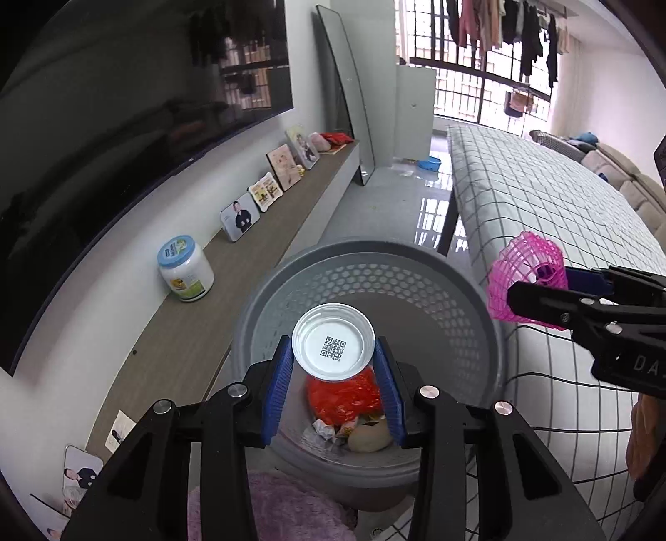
**Give me the depth of the white round lid. Answer in cm. Write "can't see it" for anything that's not in the picture.**
About 12.9 cm

**What's the depth to pixel (346,457)? Answer in cm.**
About 30.1 cm

**Where in the image can you see the white jar? Write "can't see it" for anything that's not in the picture.**
(185,271)

**farther from camera: pixel (341,356) than the checked cloth located at (541,200)? Return a boolean. Write "can't see it" for anything that's not in the picture.**
False

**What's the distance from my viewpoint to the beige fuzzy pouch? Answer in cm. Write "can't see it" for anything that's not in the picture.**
can't see it

**Find the distance between the red wrapper located at (346,395) and the camera. Answer in cm. Write "can't see it" for anything that's not in the picture.**
About 34.9 cm

**Tell me how far into the scene pixel (219,148) sits, measured from the camera. Answer in cm.**
About 79.0 cm

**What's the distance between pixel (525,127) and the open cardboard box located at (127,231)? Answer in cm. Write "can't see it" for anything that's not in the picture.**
can't see it

